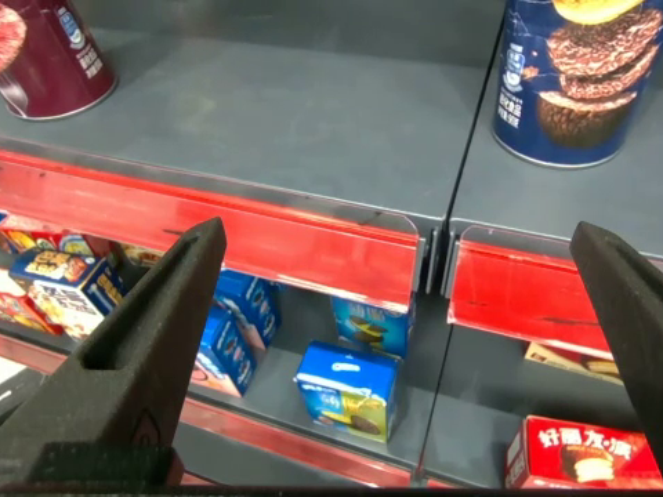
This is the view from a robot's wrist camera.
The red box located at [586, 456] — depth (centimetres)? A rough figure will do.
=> Approx. 40 centimetres
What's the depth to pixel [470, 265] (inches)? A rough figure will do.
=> Approx. 8 inches
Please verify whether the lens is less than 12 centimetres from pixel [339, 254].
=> No
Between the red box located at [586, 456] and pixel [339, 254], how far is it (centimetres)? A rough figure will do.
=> Approx. 35 centimetres
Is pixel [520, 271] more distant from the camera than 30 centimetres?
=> No
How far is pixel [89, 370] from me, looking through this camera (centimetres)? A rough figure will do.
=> Approx. 8 centimetres
